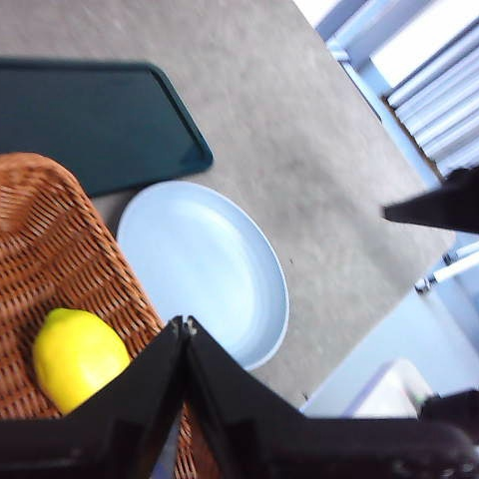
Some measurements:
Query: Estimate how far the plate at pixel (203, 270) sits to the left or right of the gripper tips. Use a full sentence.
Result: The horizontal offset in the image from the tool tip to the plate is 1.9 centimeters to the right.
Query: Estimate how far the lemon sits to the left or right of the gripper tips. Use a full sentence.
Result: The horizontal offset in the image from the tool tip to the lemon is 6.5 centimeters to the left.
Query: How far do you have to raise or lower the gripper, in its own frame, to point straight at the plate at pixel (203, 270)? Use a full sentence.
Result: The TCP, moving up or down in the end effector's frame to center on the plate at pixel (203, 270), needs to go 12.2 centimeters down.
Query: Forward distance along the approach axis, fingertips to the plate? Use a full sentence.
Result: The gripper's remaining advance to be level with the plate is 31.3 centimeters.
